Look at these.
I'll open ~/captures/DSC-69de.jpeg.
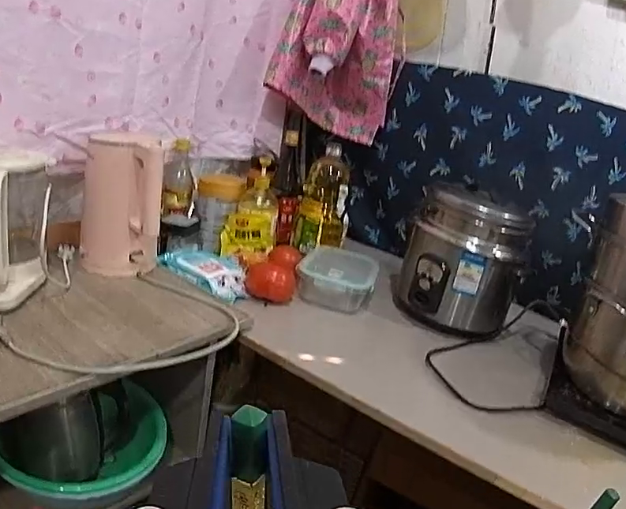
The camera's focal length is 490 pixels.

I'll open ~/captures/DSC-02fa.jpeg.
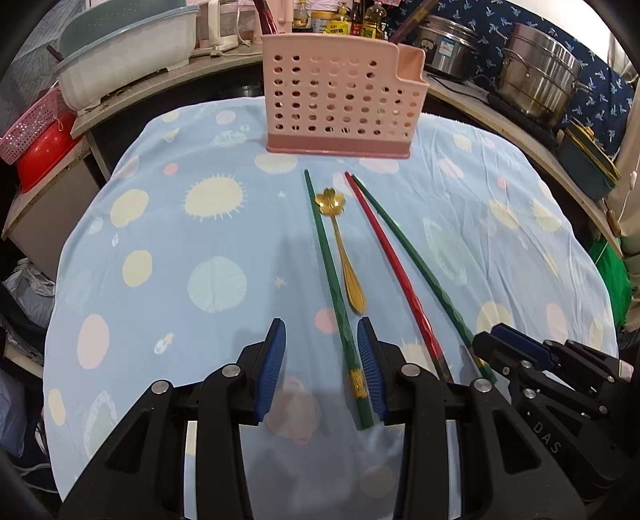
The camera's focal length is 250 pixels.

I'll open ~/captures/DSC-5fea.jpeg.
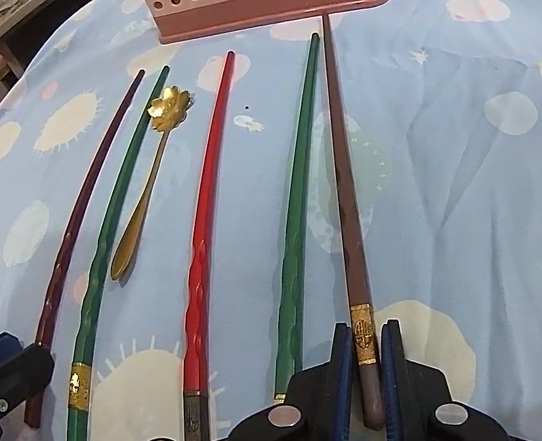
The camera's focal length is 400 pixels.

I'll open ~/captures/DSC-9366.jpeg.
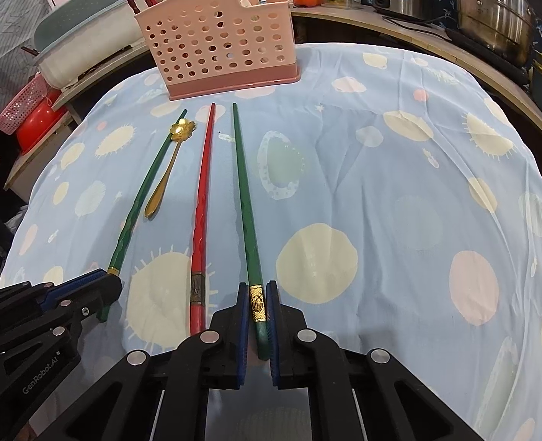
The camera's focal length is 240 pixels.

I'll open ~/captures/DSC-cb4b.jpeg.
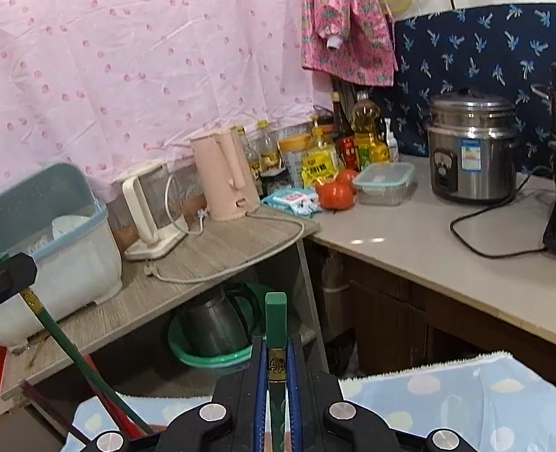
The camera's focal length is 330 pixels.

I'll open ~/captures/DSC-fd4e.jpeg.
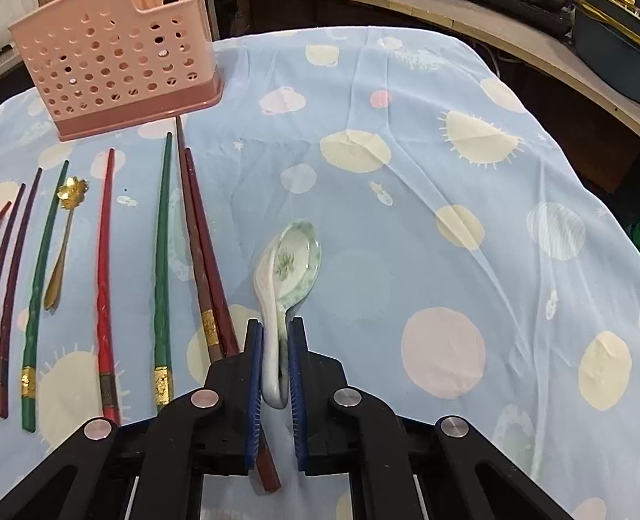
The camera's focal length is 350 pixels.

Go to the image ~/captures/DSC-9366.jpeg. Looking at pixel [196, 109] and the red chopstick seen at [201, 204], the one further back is pixel [196, 109].
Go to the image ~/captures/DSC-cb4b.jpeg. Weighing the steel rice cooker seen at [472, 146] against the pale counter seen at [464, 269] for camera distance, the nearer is the pale counter.
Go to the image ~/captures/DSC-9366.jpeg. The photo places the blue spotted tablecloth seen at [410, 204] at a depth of 14.1 centimetres.
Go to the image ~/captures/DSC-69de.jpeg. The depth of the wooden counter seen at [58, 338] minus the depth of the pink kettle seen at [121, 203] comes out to -18.1 centimetres.
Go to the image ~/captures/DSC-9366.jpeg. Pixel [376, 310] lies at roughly 11.0 centimetres from the camera.
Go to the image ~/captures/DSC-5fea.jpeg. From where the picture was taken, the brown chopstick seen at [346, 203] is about 15.4 centimetres away.
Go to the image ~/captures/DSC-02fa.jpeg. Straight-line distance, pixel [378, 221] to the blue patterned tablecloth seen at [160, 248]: 19.9 centimetres.
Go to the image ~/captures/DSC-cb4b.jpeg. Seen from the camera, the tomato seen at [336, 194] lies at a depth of 85.5 centimetres.
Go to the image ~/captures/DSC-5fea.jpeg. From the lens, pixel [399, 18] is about 21.8 centimetres away.
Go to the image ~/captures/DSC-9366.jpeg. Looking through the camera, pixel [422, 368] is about 8.6 centimetres away.
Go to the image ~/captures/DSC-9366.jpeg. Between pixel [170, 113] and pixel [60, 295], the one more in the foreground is pixel [60, 295].
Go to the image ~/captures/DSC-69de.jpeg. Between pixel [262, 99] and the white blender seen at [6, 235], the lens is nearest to the white blender seen at [6, 235].
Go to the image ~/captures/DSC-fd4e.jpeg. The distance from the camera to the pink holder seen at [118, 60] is 22.4 centimetres.
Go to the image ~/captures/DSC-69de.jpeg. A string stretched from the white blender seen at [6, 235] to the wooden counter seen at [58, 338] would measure 17.9 centimetres.
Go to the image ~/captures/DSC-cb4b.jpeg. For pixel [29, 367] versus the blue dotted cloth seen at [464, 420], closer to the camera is the blue dotted cloth seen at [464, 420].
